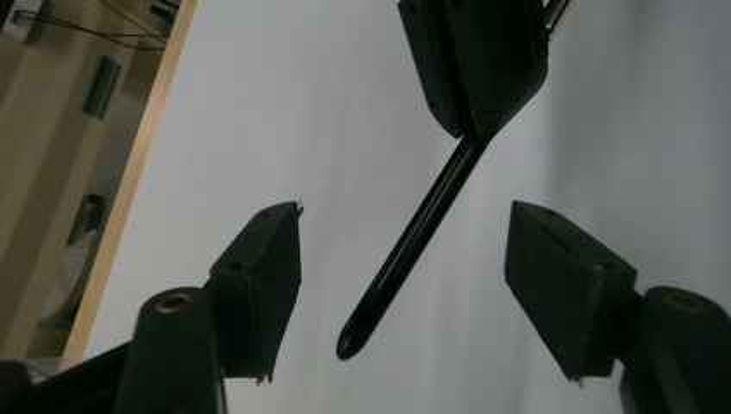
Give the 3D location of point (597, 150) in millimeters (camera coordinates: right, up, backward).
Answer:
(100, 24, -160)

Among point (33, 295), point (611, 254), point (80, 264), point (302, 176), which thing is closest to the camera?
point (611, 254)

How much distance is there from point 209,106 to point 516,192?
0.967 feet

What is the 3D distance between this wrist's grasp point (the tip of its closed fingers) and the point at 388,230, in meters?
0.09

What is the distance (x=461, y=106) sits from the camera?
0.11m

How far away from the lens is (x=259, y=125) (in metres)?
0.30

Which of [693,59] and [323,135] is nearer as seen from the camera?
[693,59]

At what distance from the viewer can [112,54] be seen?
1.32 metres

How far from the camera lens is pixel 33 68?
1123mm

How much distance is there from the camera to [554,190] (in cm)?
16.6

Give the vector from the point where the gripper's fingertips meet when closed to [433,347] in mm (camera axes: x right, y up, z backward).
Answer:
(22, -58, -62)

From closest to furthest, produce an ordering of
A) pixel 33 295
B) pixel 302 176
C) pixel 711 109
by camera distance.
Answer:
pixel 711 109 < pixel 302 176 < pixel 33 295

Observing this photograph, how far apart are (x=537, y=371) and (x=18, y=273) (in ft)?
4.73

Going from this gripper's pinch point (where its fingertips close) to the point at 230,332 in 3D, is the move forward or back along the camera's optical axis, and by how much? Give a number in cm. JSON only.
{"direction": "back", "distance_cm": 4.1}

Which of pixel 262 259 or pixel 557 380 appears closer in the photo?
pixel 262 259

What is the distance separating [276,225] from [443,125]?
0.06m

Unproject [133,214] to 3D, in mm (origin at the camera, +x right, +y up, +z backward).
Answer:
(-232, -8, -372)

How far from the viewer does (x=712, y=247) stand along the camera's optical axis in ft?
0.43

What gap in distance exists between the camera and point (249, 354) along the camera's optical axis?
0.07 m

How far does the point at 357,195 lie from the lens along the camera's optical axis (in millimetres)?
225

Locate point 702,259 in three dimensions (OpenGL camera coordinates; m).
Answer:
(0.120, -0.019, -0.132)

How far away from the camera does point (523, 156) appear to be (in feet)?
0.58

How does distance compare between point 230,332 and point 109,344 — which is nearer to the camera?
point 230,332

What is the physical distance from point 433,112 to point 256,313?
3.03 inches

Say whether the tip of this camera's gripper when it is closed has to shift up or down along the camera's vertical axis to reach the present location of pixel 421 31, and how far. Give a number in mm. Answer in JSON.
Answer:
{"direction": "up", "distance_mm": 52}

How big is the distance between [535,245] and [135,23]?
172.4cm
